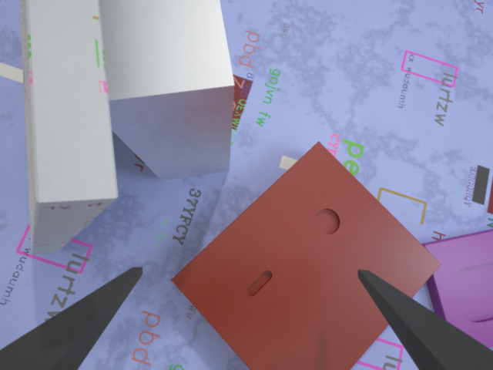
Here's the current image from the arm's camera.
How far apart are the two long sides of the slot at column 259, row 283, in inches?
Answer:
0.2 inches
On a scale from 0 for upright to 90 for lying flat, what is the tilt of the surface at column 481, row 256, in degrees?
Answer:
90 deg
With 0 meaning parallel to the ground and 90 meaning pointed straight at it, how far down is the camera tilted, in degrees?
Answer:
78 deg
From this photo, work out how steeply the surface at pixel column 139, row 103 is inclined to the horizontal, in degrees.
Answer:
90 deg
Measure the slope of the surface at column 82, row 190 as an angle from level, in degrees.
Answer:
30 deg
